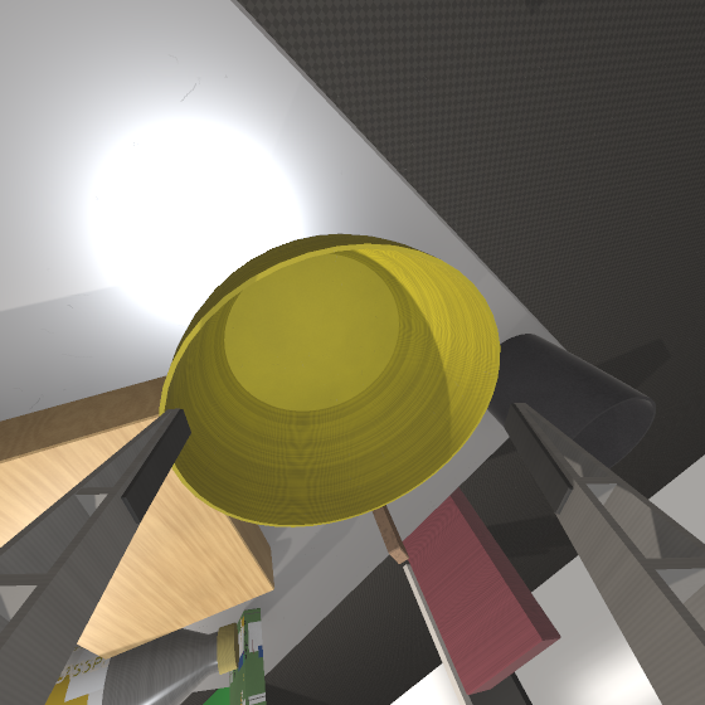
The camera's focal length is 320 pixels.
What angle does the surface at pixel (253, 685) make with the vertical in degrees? 0
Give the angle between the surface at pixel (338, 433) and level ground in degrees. 67
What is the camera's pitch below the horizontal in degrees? 54
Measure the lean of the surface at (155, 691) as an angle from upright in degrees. 37
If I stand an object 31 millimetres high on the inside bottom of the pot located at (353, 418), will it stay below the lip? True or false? True
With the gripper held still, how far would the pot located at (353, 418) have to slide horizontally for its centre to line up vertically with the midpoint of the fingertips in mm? 25
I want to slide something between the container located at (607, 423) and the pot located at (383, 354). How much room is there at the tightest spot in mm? 58
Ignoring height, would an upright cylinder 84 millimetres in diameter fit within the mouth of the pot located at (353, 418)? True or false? True
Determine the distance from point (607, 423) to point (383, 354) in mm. 162
